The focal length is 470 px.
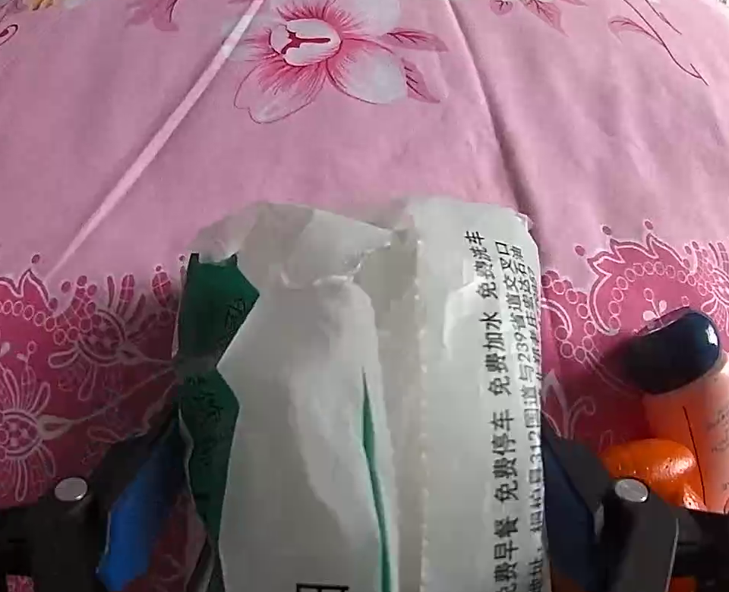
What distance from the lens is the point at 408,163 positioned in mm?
164

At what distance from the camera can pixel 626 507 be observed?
2.68 inches

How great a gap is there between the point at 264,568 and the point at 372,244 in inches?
2.34

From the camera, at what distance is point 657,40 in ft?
0.706

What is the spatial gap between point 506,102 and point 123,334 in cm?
17.3

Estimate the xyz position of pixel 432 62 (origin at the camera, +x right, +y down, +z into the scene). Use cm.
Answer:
(3.1, -10.3, 18.7)

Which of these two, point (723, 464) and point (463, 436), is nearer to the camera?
point (463, 436)

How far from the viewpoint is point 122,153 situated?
16.0cm

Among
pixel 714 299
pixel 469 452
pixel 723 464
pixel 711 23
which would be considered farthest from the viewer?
pixel 711 23

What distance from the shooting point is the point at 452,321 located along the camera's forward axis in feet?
0.259

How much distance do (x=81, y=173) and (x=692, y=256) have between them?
249 mm

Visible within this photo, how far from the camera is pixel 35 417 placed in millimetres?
120

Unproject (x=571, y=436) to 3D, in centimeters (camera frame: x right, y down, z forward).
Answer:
(6.4, 4.4, 13.1)

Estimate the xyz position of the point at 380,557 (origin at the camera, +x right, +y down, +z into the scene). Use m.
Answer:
(0.003, 0.039, 0.062)

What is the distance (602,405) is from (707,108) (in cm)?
18.8

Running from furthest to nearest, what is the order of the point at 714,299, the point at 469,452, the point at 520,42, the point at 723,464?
the point at 520,42 → the point at 714,299 → the point at 723,464 → the point at 469,452

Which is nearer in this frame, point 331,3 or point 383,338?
point 383,338

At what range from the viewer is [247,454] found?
7.0 centimetres

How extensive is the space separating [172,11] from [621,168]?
233mm

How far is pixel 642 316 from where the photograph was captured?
0.147m

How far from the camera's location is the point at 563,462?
0.083m

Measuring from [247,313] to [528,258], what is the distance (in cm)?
5.8
